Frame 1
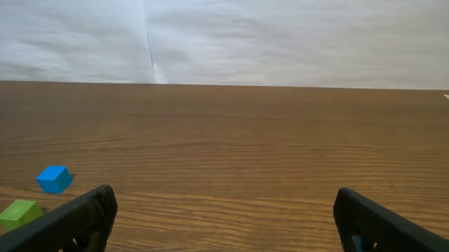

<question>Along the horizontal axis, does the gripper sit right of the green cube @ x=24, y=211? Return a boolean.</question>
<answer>true</answer>
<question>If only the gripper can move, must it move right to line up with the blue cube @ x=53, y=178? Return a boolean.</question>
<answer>false</answer>
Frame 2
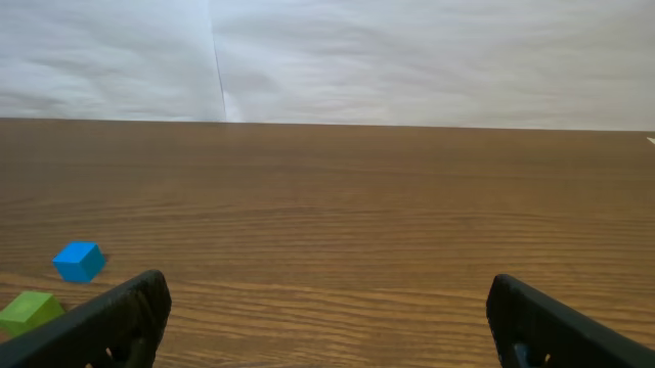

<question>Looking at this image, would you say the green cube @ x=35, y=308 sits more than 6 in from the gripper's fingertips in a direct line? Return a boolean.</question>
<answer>true</answer>
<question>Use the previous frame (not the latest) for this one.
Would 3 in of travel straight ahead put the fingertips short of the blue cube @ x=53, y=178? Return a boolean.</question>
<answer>true</answer>
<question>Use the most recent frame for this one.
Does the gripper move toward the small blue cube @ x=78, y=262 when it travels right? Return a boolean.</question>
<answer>false</answer>
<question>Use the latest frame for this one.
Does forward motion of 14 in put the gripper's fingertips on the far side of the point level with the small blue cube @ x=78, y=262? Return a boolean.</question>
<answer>true</answer>
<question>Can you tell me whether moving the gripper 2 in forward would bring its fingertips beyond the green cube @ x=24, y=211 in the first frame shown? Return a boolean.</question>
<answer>false</answer>
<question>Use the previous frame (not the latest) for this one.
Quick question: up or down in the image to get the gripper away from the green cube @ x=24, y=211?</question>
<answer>up</answer>
